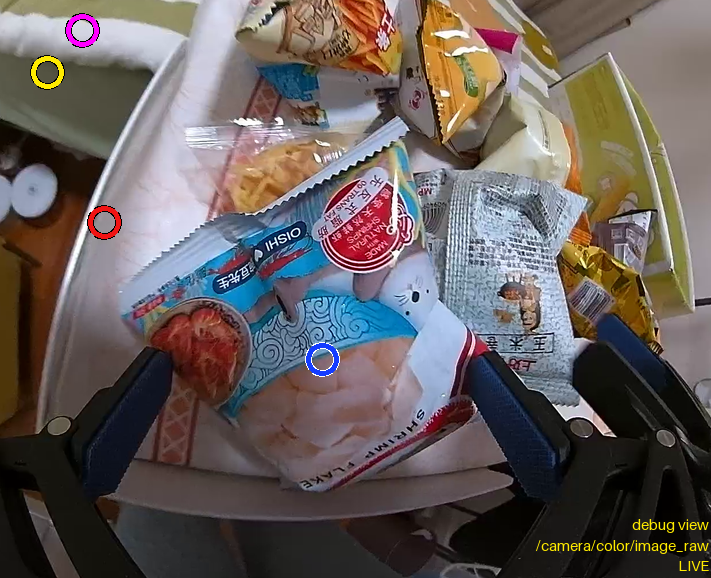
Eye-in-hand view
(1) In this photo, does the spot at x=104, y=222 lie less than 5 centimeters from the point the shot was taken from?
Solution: No.
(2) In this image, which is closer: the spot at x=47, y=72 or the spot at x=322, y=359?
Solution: The spot at x=322, y=359.
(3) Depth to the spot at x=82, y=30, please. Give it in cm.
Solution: ~23.5 centimeters.
